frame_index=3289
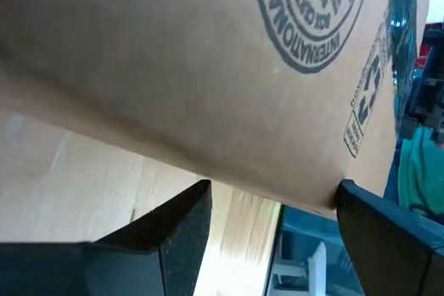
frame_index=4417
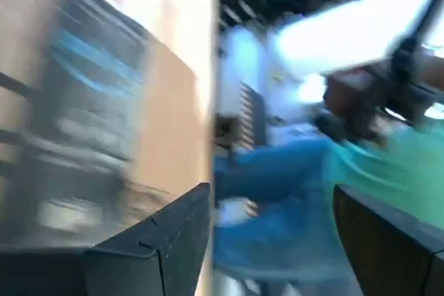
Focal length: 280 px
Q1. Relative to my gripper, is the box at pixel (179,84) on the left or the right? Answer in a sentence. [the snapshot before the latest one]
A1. Measured against the claw, the box at pixel (179,84) lies left.

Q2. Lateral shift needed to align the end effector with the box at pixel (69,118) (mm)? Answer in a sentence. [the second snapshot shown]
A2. The left/right gap between the gripper fingers and the box at pixel (69,118) measures 159 mm left.

